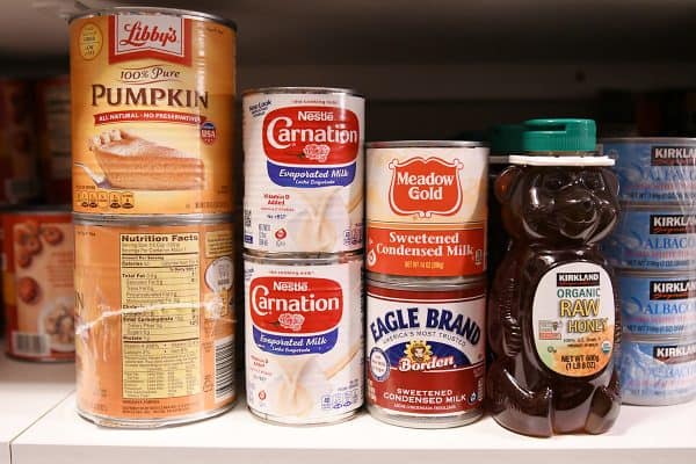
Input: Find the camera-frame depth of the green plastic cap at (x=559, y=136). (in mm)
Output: Depth: 643 mm.
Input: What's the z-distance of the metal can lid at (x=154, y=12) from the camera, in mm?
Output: Depth: 645 mm.
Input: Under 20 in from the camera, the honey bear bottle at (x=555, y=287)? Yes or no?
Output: No.
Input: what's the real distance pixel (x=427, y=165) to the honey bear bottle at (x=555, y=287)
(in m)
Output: Somewhere around 0.107 m.
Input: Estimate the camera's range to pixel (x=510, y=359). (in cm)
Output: Estimated at 66.8 cm.
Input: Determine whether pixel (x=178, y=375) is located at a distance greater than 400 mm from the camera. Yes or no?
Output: Yes.
